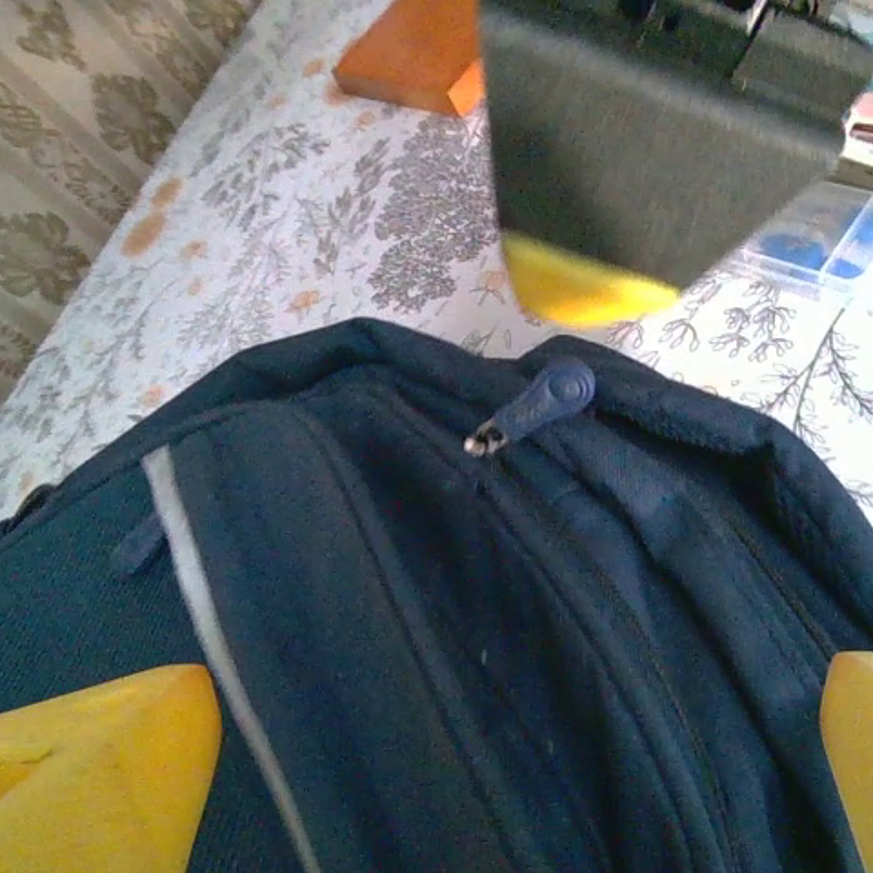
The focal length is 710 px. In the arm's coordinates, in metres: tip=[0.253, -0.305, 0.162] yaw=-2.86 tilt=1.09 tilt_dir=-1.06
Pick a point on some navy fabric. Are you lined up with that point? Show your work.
Navy fabric: at (646, 559)
Where the gripper would land if lowered vertically: (719, 806)
Offset right in the picture ≈ 0.005 m (measured in the arm's xy plane; from this camera angle, the point appears left of the landing spot)
Offset up in the picture ≈ 0.045 m
Picture right, in the arm's axes = (cos(yaw), sin(yaw)) = (cos(-2.86), sin(-2.86)) = (-0.961, -0.278)
Picture up, in the arm's axes = (-sin(yaw), cos(yaw)) = (0.278, -0.961)
Move = offset right * picture right + offset up * picture up = 0.005 * (-0.961, -0.278) + 0.045 * (0.278, -0.961) = (0.008, -0.045) m
Goal = tip + move = (0.253, -0.305) + (0.008, -0.045) = (0.261, -0.350) m
Distance to move = sqrt(0.008^2 + (-0.045)^2) = 0.046 m
Lined up (within 0.02 m)? 0.046 >= 0.02, so no
